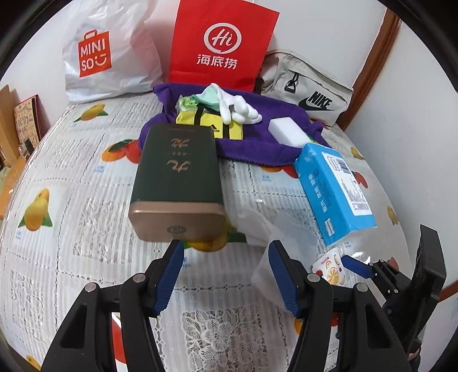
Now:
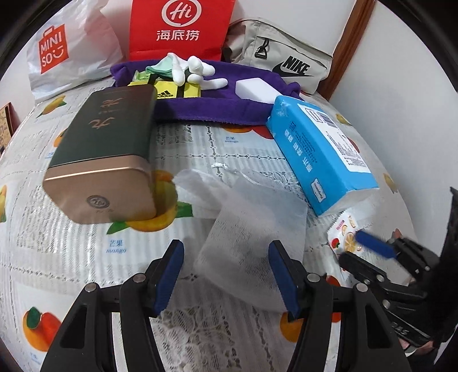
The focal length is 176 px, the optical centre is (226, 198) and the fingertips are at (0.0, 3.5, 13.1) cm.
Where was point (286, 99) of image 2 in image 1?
[313, 147]
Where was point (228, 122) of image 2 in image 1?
[265, 164]
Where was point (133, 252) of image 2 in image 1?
[196, 267]
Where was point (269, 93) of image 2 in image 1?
[298, 135]
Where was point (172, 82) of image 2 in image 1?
[218, 116]
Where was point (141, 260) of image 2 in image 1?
[203, 274]
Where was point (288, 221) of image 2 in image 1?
[306, 250]
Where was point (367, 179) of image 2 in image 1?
[368, 220]
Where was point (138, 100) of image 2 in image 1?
[205, 146]
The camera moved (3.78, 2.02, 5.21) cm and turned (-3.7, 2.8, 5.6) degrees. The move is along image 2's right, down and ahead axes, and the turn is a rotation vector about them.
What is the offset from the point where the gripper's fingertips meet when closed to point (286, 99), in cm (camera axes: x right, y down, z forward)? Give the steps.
Match in image 1: (313, 147)
Lens distortion: too large to triangulate
Depth ≈ 19.1 cm
Right of the camera ≈ 7.8 cm
Down from the camera ≈ -12.8 cm
From the fingertips = (right, down, depth) - fingertips = (7.8, -12.8, 19.1) - (0.0, 3.5, 13.1) = (7.8, -16.3, 6.0) cm
Between the fingers? no
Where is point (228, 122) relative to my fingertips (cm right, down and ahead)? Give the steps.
Match in image 1: (265, 164)
Lens distortion: too large to triangulate
Depth ≈ 20.6 cm
Right of the camera ≈ 0.3 cm
Down from the camera ≈ -9.5 cm
From the fingertips = (right, down, depth) - fingertips = (0.3, -9.5, 20.6) - (0.0, 3.5, 13.1) = (0.3, -13.0, 7.5) cm
Between the fingers? no
